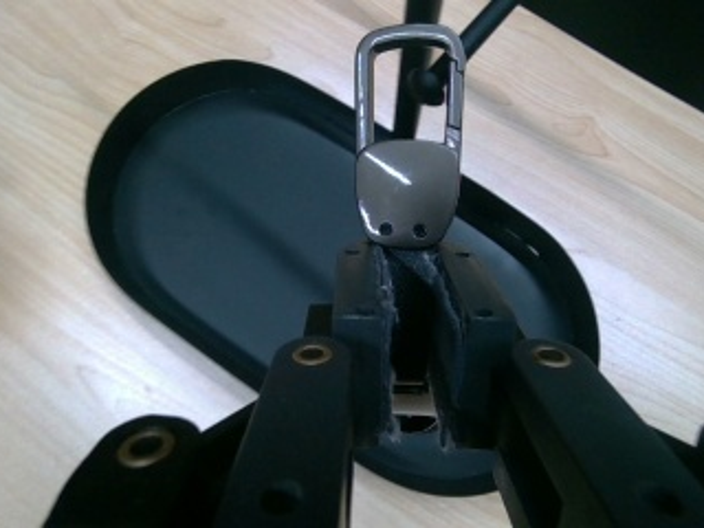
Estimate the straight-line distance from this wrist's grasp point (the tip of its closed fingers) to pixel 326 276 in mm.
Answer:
167

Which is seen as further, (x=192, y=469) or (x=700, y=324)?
(x=700, y=324)

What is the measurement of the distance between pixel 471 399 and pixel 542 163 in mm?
246

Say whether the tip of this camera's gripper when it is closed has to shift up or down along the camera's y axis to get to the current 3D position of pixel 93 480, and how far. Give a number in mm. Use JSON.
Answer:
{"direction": "down", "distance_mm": 18}

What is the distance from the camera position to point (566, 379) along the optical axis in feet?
0.219

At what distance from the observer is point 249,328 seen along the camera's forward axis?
27.3cm

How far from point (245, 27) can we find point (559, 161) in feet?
0.715

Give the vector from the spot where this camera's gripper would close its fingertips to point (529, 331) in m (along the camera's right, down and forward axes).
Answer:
(0.088, 0.031, 0.154)

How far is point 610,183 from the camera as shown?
0.937 ft

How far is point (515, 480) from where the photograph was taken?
70 millimetres

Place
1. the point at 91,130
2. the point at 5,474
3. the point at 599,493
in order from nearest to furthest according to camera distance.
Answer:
the point at 599,493
the point at 5,474
the point at 91,130

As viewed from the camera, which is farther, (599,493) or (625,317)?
(625,317)

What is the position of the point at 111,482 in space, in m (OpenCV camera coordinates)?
(-0.027, 0.024, 0.053)

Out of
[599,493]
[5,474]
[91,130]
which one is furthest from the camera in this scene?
[91,130]

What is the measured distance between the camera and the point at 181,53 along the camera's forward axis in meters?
0.310

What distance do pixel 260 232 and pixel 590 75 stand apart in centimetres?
23.0

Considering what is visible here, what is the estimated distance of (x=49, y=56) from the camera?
0.313 meters

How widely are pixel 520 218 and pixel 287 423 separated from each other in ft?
0.729

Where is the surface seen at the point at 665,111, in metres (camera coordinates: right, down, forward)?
(0.197, -0.096, 0.293)

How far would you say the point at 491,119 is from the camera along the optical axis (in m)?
0.296

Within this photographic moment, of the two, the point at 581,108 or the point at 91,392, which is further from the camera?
the point at 581,108

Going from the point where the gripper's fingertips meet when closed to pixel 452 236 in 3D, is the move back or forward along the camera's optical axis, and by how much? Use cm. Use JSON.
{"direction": "forward", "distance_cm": 16.7}

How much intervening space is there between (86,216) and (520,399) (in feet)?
0.880

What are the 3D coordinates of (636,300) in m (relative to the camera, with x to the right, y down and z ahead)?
(0.165, 0.021, 0.271)

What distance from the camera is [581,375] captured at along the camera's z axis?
68 millimetres

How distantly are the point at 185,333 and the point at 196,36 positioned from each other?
0.631ft

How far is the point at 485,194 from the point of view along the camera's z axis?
25.5cm
